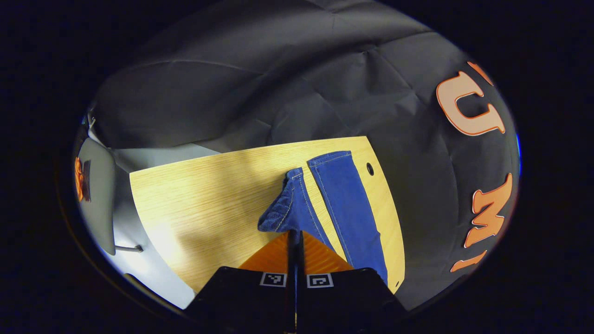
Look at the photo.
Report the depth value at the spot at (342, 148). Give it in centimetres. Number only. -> 43.7
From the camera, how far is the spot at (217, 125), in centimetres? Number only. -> 70.5
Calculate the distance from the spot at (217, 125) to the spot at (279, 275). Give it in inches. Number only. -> 33.4
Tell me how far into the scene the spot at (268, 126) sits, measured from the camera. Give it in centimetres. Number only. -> 77.9
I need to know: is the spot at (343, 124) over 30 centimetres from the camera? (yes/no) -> yes
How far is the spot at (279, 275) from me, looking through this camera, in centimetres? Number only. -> 6.2
